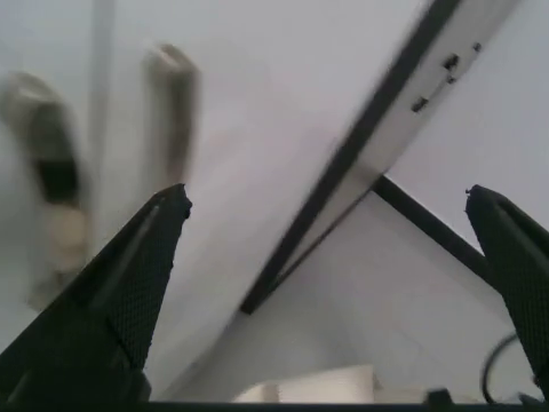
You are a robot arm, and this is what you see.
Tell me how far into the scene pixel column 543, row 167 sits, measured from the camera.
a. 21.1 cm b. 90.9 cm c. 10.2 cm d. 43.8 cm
b
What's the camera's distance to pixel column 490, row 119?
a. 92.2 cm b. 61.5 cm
a
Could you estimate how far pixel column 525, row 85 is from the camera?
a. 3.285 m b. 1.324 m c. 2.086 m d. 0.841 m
d
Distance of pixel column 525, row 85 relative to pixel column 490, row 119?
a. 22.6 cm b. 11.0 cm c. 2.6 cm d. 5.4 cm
b
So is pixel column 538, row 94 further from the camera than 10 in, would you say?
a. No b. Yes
b
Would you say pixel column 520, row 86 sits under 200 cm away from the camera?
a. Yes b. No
a
